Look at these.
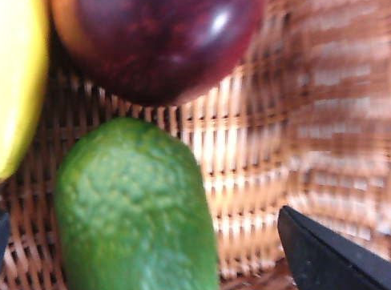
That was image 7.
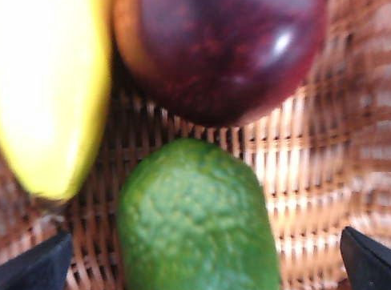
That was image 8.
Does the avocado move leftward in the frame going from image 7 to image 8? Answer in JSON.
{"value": "no"}
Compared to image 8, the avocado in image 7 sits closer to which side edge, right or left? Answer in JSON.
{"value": "left"}
